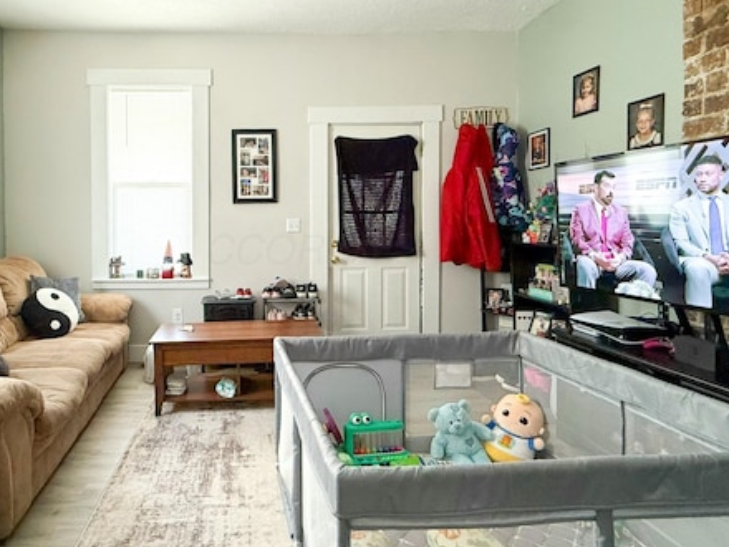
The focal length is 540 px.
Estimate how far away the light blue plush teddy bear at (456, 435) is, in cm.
196.8
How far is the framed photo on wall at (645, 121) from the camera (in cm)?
277.7
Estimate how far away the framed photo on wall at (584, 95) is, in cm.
330.9
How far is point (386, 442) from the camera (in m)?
1.984
